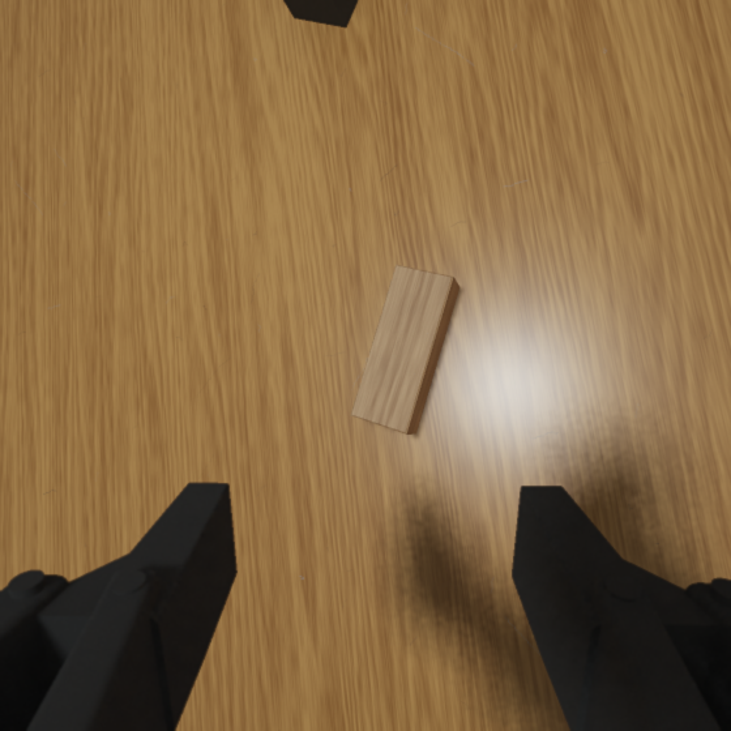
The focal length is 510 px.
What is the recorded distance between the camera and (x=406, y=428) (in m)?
0.243

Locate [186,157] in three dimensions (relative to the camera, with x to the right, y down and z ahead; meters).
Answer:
(-0.118, -0.137, 0.335)

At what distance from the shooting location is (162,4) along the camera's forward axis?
359 millimetres

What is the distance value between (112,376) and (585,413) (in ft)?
0.936

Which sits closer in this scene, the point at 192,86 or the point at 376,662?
the point at 376,662

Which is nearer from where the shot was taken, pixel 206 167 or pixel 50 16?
pixel 206 167

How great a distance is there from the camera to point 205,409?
307 mm

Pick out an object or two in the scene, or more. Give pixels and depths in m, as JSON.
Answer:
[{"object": "block", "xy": [406, 349], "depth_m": 0.247}]

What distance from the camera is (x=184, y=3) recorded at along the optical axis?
0.352 meters

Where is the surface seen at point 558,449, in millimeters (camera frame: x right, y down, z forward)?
(90, 40, 239)

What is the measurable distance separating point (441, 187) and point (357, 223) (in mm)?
50

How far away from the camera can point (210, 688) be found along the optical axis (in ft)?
0.930

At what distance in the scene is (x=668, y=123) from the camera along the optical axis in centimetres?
23.9

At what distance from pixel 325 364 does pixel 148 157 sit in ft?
0.654

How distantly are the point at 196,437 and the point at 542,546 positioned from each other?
25.3 cm

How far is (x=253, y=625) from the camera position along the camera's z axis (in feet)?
0.917

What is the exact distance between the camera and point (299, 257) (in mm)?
297

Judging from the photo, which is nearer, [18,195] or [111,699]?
[111,699]
